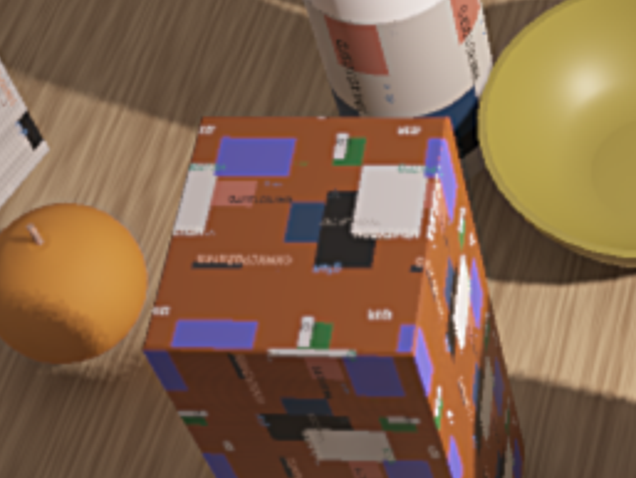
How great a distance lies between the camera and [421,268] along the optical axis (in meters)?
0.401

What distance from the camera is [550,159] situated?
641 millimetres

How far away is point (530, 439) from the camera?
0.586 m

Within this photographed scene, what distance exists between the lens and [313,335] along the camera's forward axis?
1.303 feet

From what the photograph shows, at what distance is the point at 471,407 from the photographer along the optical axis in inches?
18.44
